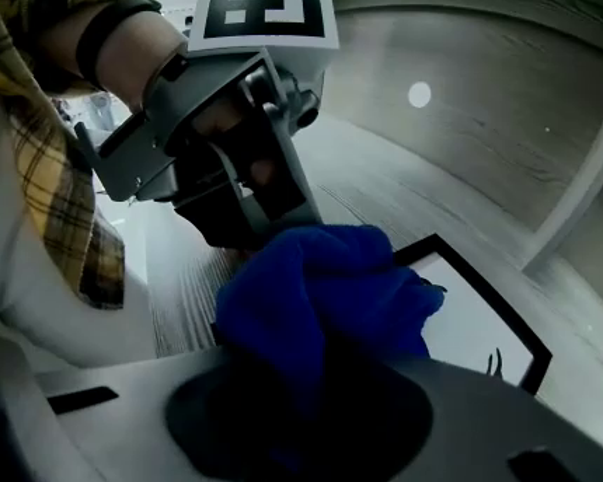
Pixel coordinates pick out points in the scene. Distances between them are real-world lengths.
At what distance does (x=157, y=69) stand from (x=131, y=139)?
1.71 inches

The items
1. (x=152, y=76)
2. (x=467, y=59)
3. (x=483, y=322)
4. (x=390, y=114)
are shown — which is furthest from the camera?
(x=390, y=114)

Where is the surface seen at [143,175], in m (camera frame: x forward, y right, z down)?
(0.094, -0.084, -0.033)

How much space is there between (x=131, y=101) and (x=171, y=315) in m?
0.137

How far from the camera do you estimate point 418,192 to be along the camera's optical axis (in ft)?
0.876

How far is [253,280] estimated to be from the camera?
0.296 feet

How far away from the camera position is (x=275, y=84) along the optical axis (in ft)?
0.230

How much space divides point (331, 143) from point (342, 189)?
0.168 metres

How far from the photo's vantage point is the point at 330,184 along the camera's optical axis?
0.266m

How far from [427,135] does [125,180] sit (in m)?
0.456

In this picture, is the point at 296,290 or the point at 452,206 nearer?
the point at 296,290

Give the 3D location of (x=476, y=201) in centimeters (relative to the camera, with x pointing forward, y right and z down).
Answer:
(26.7, 27.2, -5.8)

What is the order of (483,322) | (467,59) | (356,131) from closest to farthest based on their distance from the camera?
1. (483,322)
2. (467,59)
3. (356,131)

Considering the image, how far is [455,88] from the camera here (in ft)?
0.839

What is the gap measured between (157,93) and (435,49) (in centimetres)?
44.1

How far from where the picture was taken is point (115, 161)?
8.8cm

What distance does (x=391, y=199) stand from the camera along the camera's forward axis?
0.820 ft

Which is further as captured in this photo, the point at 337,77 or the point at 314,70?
the point at 337,77

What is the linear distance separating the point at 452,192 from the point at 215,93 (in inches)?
13.34

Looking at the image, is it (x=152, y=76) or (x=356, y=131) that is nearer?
(x=152, y=76)

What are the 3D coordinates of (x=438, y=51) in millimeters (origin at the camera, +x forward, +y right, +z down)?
(242, 239, -328)

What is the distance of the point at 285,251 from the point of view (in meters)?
0.096

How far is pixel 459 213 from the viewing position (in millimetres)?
240
